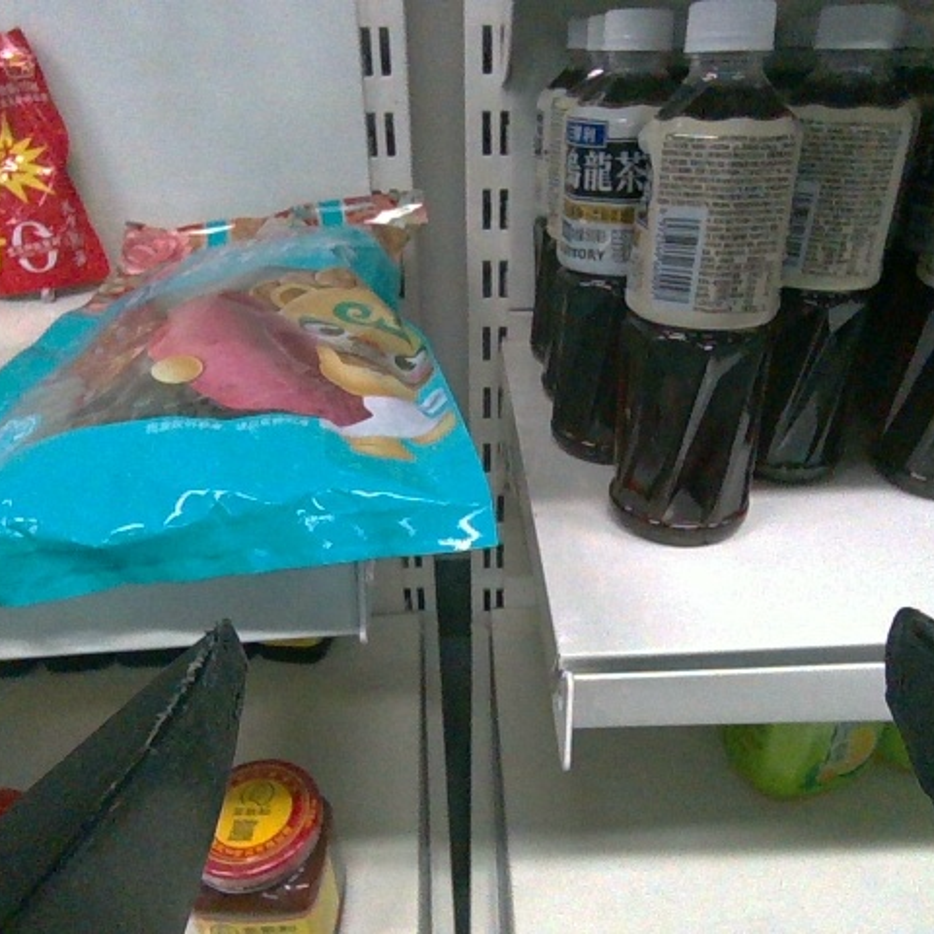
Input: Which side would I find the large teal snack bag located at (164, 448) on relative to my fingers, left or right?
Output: I'm going with left.
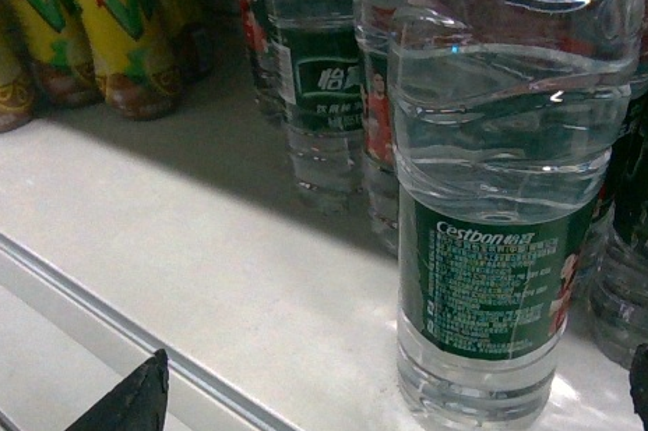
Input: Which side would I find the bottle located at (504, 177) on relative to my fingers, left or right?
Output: I'm going with right.
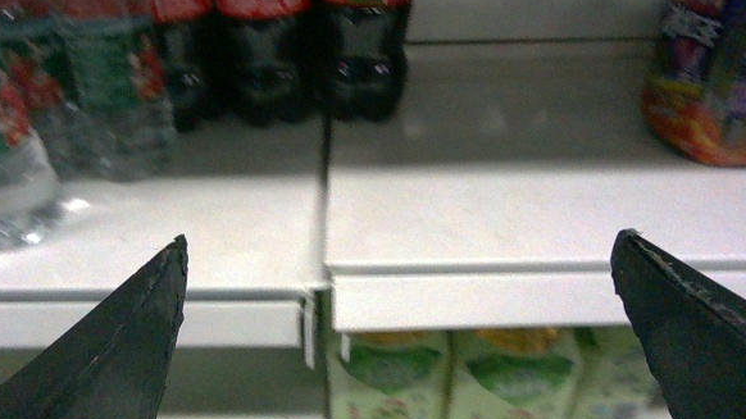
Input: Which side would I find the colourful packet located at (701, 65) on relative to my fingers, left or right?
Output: I'm going with right.
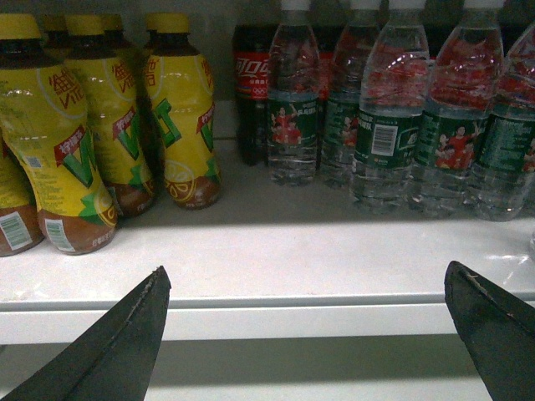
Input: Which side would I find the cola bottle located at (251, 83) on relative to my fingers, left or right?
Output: I'm going with left.
